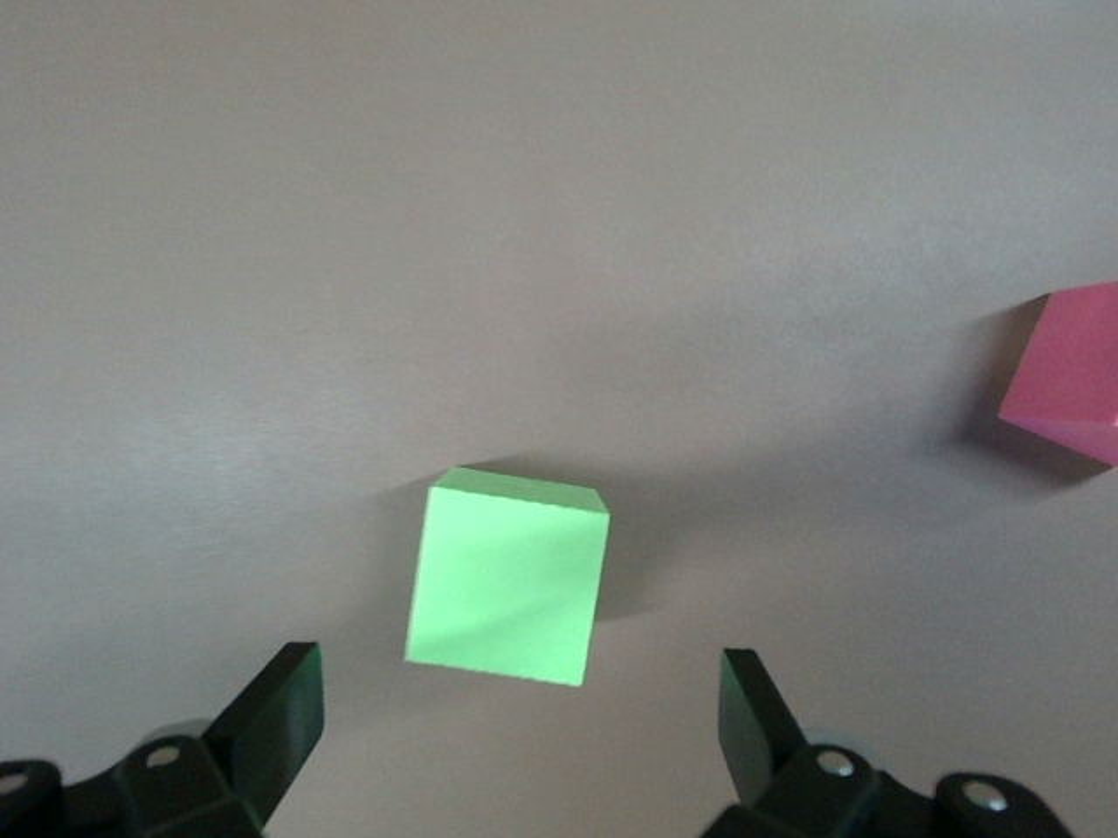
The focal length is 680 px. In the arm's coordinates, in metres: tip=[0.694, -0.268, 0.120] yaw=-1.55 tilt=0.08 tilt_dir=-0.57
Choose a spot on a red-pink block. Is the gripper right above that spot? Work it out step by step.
Red-pink block: at (1061, 397)
Where the gripper would land: (525, 606)
Offset right in the picture ≈ 0.210 m
Offset up in the picture ≈ 0.068 m
Picture right, in the arm's axes = (cos(yaw), sin(yaw)) = (cos(-1.55), sin(-1.55)) = (0.021, -1.000)
Picture up, in the arm's axes = (-sin(yaw), cos(yaw)) = (1.000, 0.021)
Move = offset right × picture right + offset up × picture up = 0.210 × (0.021, -1.000) + 0.068 × (1.000, 0.021) = (0.072, -0.209) m
Goal = tip + move = (0.694, -0.268) + (0.072, -0.209) = (0.766, -0.477) m
Length of the move = √(0.072² + (-0.209)²) = 0.221 m
Lined up (within 0.02 m)? 0.221 ≥ 0.02, so no
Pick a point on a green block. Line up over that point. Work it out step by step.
Green block: at (514, 545)
Where the gripper would land: (525, 606)
Offset right in the picture ≈ -0.004 m
Offset up in the picture ≈ 0.021 m
Picture right, in the arm's axes = (cos(yaw), sin(yaw)) = (cos(-1.55), sin(-1.55)) = (0.021, -1.000)
Picture up, in the arm's axes = (-sin(yaw), cos(yaw)) = (1.000, 0.021)
Move = offset right × picture right + offset up × picture up = -0.004 × (0.021, -1.000) + 0.021 × (1.000, 0.021) = (0.021, 0.004) m
Goal = tip + move = (0.694, -0.268) + (0.021, 0.004) = (0.715, -0.264) m
Length of the move = √(0.021² + 0.004²) = 0.021 m
Lined up to begin with (within 0.02 m)? 0.021 ≥ 0.02, so no
